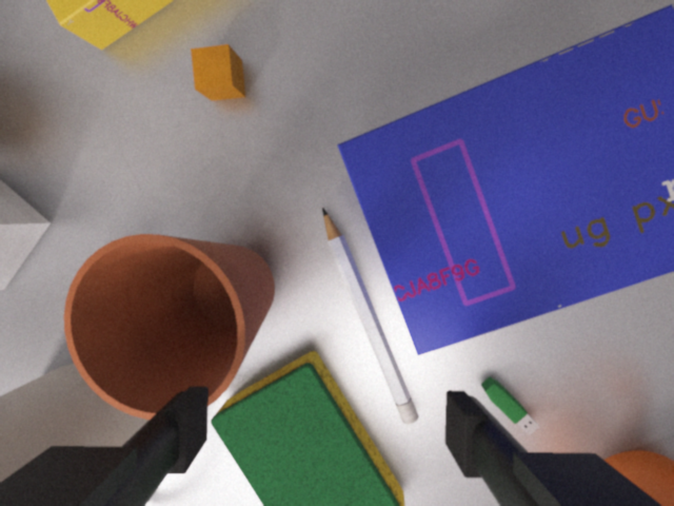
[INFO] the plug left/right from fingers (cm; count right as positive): 10.4
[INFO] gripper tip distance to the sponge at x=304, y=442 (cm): 9.1
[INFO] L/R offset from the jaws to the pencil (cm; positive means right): 2.5
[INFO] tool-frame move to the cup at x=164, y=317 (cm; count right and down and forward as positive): [-9.1, -2.5, 6.8]
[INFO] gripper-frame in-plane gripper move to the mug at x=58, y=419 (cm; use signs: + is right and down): [-14.6, 2.9]
